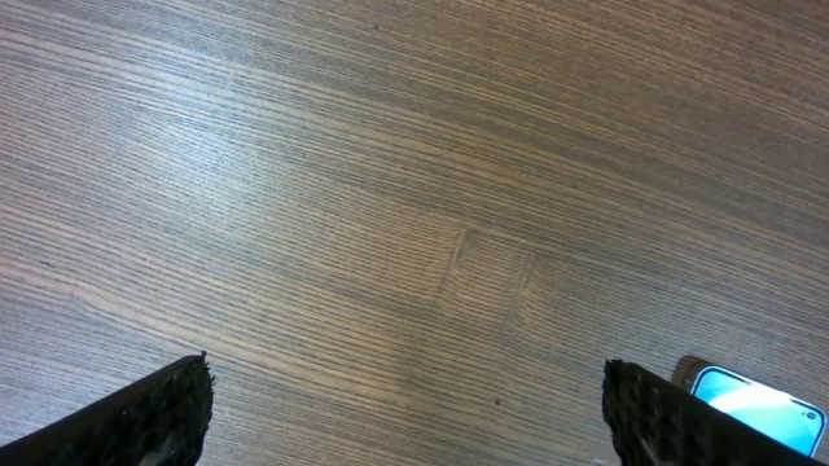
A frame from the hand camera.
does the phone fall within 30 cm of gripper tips yes
